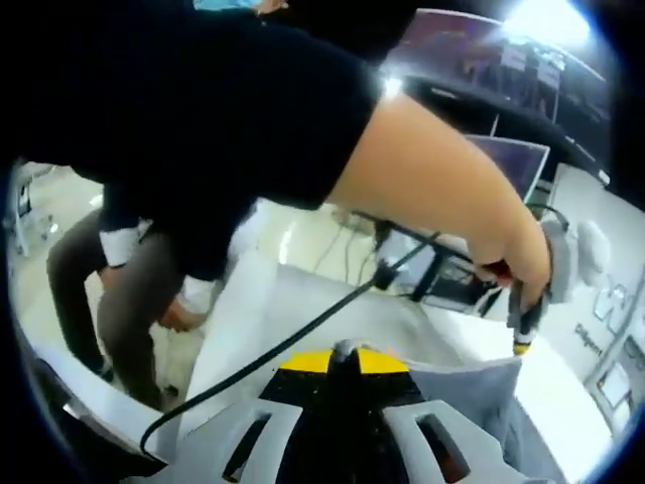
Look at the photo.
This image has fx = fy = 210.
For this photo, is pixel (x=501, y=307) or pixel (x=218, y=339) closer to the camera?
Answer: pixel (x=218, y=339)
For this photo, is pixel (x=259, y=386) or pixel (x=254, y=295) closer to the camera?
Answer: pixel (x=259, y=386)
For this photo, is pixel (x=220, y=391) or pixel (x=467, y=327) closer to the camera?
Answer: pixel (x=220, y=391)
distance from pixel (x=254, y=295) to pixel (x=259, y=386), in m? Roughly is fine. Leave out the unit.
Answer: 0.10
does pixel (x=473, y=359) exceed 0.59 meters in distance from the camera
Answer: nope
